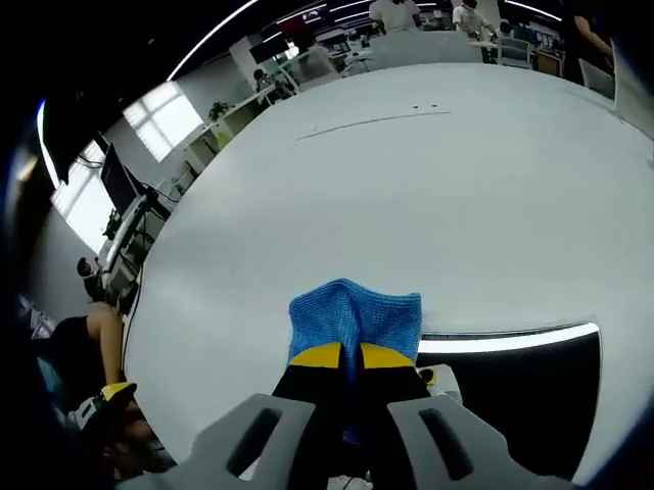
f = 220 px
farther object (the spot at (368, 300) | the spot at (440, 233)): spot at (440, 233)
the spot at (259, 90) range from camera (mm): 3257
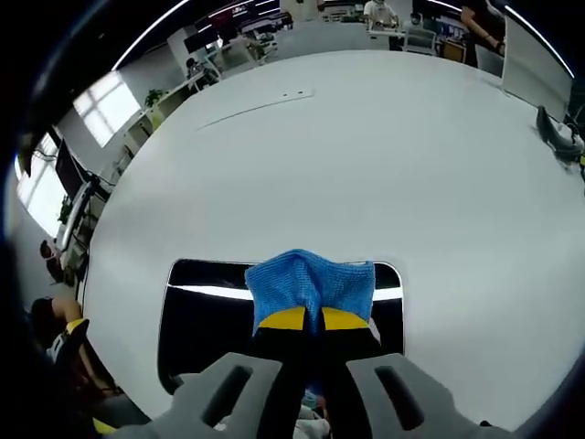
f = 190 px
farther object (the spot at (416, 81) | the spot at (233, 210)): spot at (416, 81)
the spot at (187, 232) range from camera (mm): 208
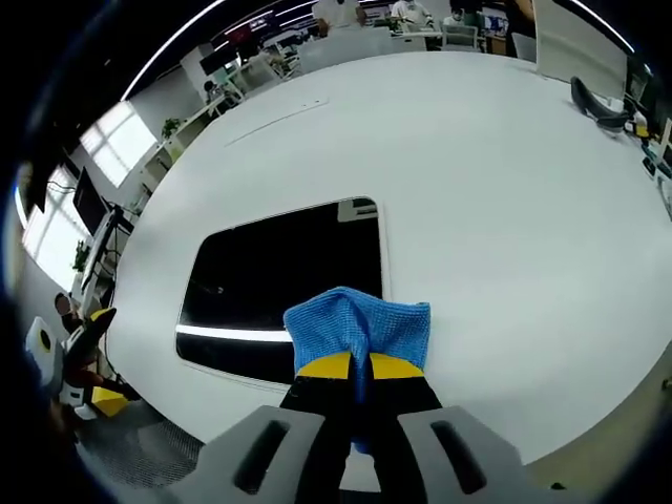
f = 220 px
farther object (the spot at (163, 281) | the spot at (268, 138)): spot at (268, 138)
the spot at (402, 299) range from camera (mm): 149
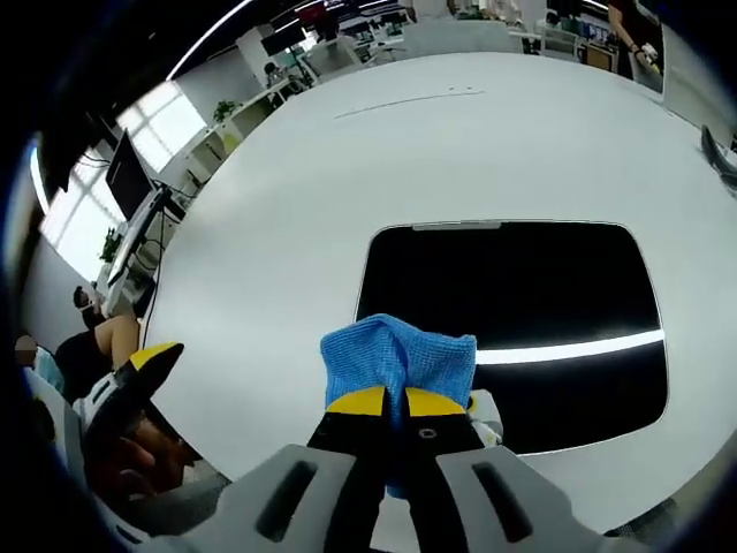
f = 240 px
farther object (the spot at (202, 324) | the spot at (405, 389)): spot at (202, 324)
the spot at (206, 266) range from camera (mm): 294
